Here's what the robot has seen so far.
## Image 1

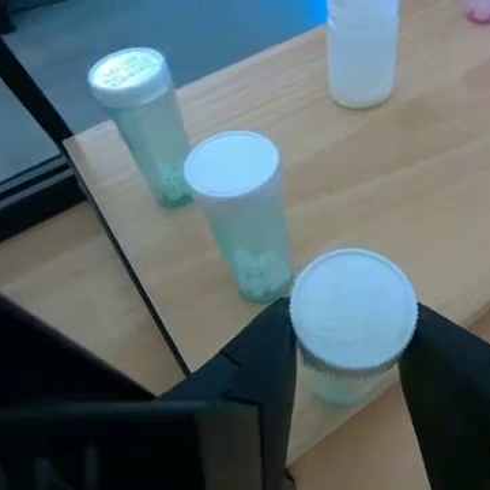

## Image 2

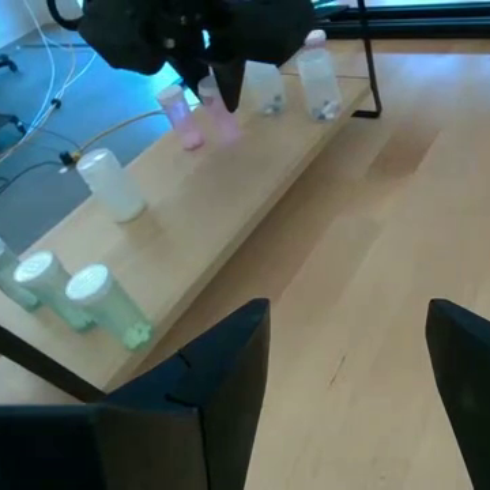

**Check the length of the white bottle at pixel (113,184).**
Approx. 6.7 centimeters

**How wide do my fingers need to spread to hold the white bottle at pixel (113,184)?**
Approx. 3.4 centimeters

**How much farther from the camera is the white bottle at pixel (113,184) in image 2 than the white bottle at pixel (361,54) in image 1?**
17.6 centimeters

